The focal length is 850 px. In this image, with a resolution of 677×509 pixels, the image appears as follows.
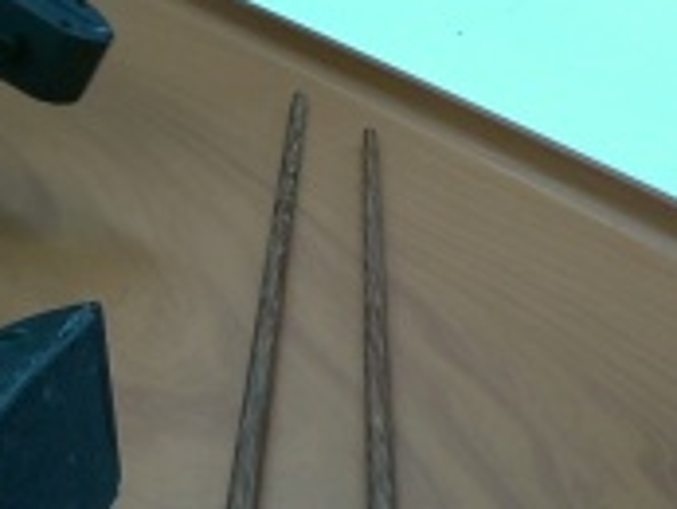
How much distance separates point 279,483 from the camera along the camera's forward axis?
0.19 meters

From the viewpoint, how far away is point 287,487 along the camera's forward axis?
0.19 meters

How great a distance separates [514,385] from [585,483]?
31mm

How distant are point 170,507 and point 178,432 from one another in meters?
0.02

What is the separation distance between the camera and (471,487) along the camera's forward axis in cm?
18.4

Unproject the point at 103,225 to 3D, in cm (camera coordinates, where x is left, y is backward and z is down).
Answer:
(6.9, -25.7, -0.8)

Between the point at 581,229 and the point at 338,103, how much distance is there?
0.10m

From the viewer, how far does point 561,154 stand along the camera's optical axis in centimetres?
26.2

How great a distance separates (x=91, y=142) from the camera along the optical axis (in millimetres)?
290

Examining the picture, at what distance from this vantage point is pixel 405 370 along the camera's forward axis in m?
0.21

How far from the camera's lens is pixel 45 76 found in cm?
22.2

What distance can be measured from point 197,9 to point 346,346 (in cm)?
19.4

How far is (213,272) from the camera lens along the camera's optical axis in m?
0.24

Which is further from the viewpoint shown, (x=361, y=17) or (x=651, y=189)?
(x=361, y=17)

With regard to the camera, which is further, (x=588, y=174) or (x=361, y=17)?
(x=361, y=17)

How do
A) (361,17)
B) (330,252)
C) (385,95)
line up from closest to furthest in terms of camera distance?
(330,252)
(385,95)
(361,17)

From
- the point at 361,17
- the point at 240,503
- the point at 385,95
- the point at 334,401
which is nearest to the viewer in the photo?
the point at 240,503

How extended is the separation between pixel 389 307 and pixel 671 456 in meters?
0.08

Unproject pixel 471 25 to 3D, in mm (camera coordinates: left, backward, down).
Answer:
(-55, -350, -94)

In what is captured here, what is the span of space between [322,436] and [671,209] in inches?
4.82

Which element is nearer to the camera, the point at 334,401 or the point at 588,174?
the point at 334,401

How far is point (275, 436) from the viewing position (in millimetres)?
197

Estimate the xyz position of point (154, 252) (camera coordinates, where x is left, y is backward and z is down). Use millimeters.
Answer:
(52, -247, 0)
